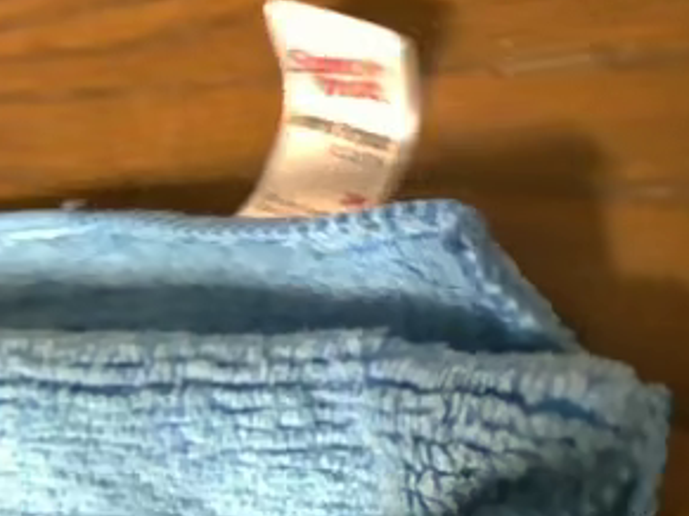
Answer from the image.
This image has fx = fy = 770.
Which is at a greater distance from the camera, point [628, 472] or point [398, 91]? point [398, 91]
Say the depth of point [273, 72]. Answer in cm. approx. 12 cm
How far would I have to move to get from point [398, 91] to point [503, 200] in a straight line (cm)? approx. 2 cm
